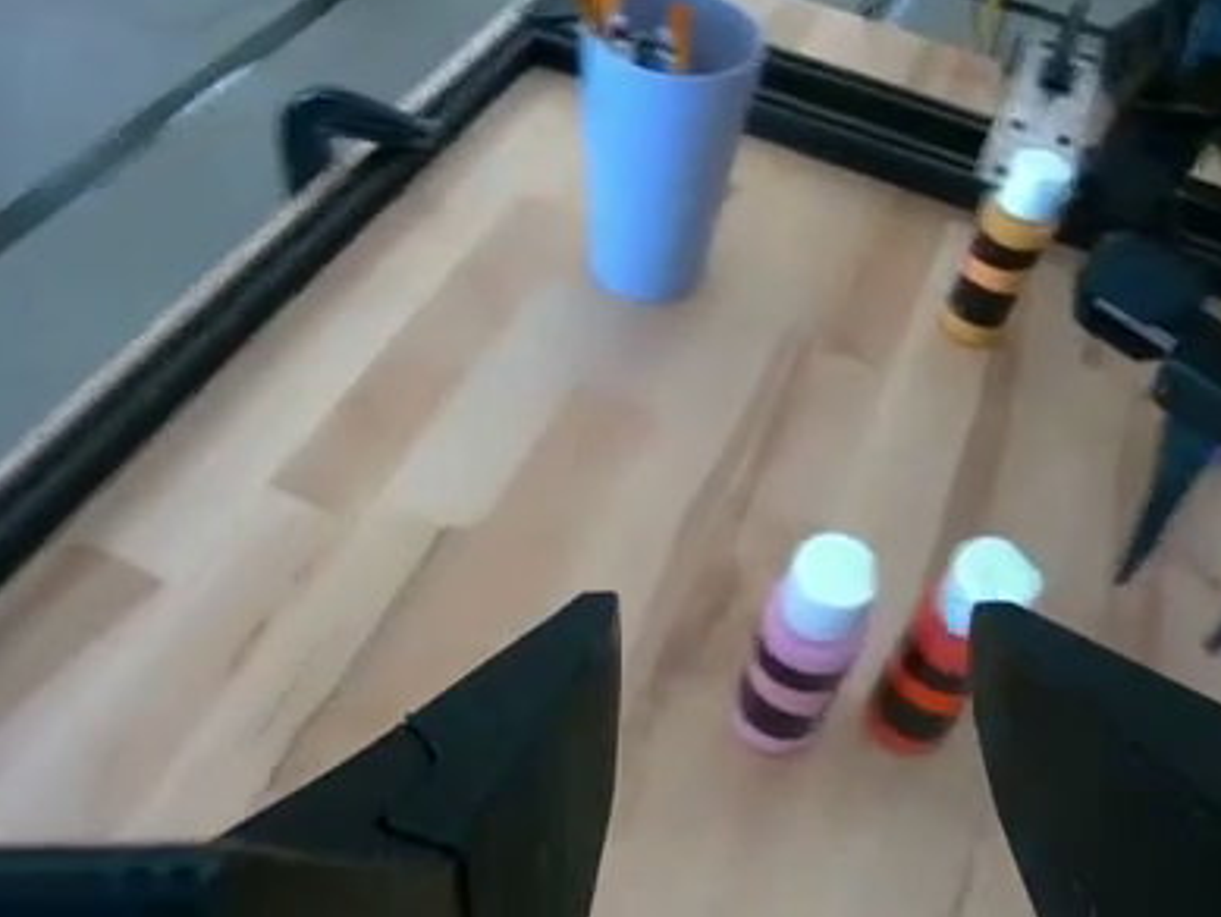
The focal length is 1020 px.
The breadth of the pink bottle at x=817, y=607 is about 1.1 in.
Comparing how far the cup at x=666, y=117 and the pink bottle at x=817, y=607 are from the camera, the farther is the cup.
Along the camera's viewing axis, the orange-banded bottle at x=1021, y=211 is 18.1 in out.
